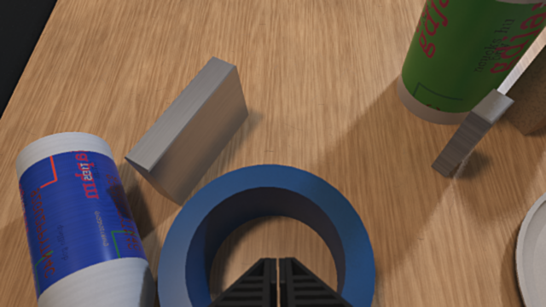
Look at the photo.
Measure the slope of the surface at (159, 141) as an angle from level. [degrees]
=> 0 deg
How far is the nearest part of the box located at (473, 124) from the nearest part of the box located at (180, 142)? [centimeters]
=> 13.3 cm
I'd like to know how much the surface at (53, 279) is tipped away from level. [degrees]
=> 15 deg
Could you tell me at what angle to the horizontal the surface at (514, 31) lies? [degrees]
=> 90 deg
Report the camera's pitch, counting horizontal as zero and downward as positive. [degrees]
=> 61 deg
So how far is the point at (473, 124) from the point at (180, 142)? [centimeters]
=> 15.8 cm
